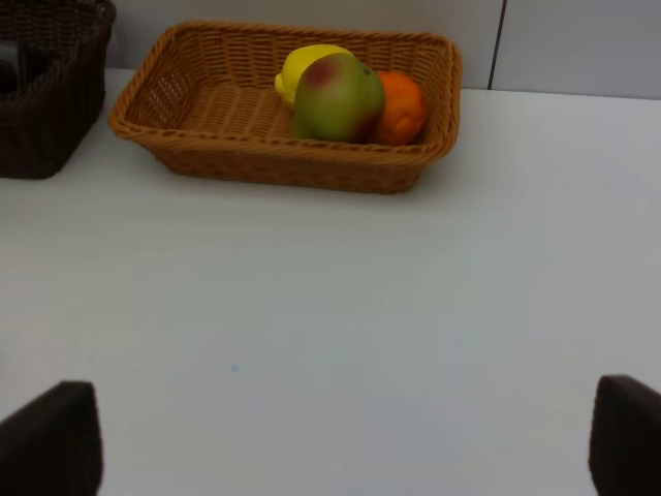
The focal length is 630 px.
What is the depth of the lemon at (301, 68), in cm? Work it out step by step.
True span ≈ 7.0 cm
Edges: (275, 90), (332, 45)
Apparent span = √((332 − 275)² + (90 − 45)²) = 73 px
Depth = focal length × true span ÷ apparent span = 630 × 7.0 ÷ 73 = 60.4 cm
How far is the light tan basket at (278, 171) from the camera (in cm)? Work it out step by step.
True span ≈ 30.2 cm
Edges: (119, 96), (459, 116)
Apparent span = √((459 − 119)² + (116 − 96)²) = 341 px
Depth = focal length × true span ÷ apparent span = 630 × 30.2 ÷ 341 = 55.8 cm
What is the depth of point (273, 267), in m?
0.52
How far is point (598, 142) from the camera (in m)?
0.62
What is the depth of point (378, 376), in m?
0.44
